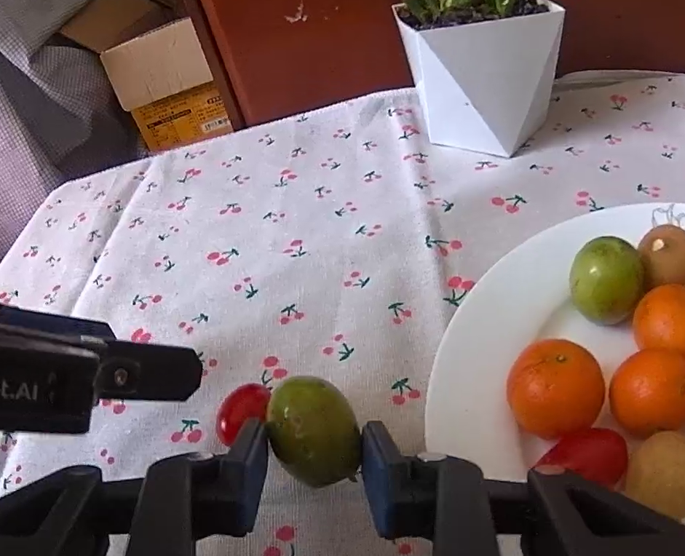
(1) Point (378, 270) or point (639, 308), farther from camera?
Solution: point (378, 270)
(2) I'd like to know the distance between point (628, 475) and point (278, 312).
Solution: 6.3 inches
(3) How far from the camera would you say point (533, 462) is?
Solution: 6.1 inches
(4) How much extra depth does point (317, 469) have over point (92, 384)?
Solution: 0.8 inches
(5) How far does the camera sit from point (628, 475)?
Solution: 5.3 inches
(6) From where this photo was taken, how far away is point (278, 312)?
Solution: 9.5 inches
